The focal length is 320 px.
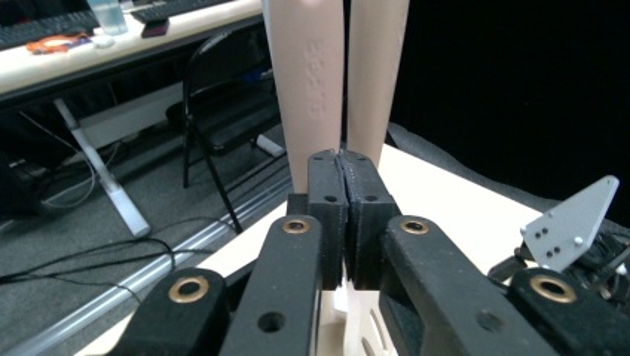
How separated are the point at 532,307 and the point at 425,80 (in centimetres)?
147.2

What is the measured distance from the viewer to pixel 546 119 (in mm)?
1127

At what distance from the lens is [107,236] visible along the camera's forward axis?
137.8 cm

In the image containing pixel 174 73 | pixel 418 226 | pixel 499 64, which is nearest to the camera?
pixel 418 226

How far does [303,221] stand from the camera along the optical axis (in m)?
0.077

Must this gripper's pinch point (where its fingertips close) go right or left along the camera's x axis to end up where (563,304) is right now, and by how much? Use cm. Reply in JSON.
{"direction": "right", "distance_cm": 3.2}

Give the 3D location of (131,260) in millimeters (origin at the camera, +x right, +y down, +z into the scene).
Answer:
(-731, 328, 1280)

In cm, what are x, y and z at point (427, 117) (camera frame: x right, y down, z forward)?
(51.9, -27.9, 148.9)

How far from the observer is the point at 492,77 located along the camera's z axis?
3.877ft

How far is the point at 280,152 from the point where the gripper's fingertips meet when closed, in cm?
162.2

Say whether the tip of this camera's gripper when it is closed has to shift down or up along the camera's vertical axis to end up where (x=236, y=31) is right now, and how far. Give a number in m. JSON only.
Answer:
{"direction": "up", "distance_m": 0.426}

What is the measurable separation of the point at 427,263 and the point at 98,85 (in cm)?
100.1

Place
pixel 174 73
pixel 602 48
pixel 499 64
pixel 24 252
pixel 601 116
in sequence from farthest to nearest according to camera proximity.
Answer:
1. pixel 174 73
2. pixel 24 252
3. pixel 499 64
4. pixel 601 116
5. pixel 602 48

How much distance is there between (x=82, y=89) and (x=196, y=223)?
0.736 m

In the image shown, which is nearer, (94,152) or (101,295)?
(101,295)

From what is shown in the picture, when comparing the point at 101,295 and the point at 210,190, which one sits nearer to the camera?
the point at 101,295

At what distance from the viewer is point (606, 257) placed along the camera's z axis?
25.7 cm

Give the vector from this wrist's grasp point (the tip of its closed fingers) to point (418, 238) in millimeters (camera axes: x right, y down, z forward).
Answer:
(13, 11, -41)

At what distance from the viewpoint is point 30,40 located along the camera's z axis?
104.1 cm

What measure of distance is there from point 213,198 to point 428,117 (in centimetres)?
107.2

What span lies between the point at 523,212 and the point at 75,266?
152.7 cm

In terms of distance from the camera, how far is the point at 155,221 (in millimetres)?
1431

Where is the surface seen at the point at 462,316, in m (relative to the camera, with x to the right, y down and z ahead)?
(0.023, 0.022, 0.050)

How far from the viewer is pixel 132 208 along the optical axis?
4.783 ft

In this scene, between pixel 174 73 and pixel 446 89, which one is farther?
pixel 174 73

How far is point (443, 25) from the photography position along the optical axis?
1214 millimetres

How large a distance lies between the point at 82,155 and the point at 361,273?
2.151 m
